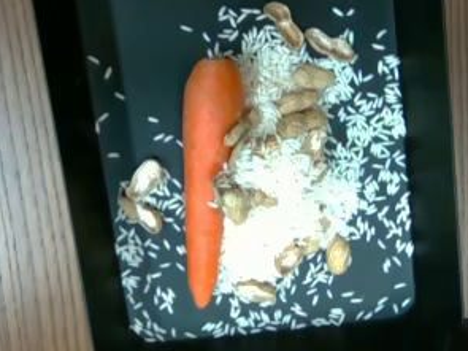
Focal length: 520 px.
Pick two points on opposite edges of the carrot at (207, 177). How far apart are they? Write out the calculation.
Actual span ≈ 13.5 cm
Edges: (197, 305), (217, 60)
Span in the image = √((217 - 197)² + (305 - 60)²) = 246 px
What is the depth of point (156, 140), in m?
0.286
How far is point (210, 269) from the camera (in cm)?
28.3
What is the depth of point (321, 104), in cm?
27.7
